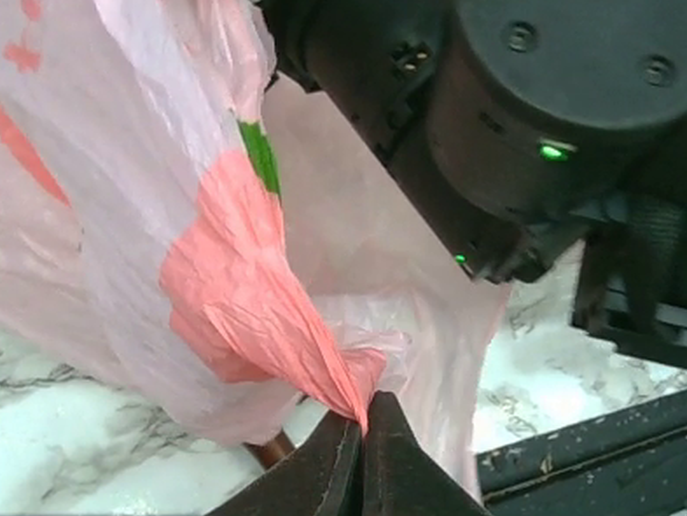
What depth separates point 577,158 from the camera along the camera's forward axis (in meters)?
0.140

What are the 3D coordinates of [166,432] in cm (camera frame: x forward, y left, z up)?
(32.6, 8.4, -8.3)

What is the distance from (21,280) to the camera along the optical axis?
0.293 meters

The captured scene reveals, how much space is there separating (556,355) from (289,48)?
26.2 centimetres

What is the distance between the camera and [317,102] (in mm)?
374

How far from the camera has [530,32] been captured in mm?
132

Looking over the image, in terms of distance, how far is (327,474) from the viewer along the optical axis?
0.093 metres

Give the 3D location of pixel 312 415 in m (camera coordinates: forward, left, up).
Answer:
(0.350, 0.016, -0.081)

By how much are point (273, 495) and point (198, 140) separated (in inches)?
2.72

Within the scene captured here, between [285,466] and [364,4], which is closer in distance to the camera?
[285,466]

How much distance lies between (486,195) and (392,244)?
199 mm

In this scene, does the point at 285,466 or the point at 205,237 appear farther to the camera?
the point at 205,237

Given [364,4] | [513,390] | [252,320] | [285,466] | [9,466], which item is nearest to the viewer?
[285,466]

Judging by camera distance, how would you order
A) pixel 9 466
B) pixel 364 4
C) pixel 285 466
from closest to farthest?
pixel 285 466 < pixel 364 4 < pixel 9 466

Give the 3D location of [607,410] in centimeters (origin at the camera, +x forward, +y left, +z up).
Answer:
(41.8, -16.8, -9.7)

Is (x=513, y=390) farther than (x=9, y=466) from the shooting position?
Yes

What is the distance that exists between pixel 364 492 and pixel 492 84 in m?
0.081

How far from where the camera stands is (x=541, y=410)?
0.400m

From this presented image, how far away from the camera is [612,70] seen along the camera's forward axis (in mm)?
129

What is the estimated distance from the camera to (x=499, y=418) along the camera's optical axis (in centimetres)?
38.9

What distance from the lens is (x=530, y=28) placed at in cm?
13.2

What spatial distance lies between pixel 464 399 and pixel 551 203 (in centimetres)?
22.7

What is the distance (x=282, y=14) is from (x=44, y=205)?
0.136 metres
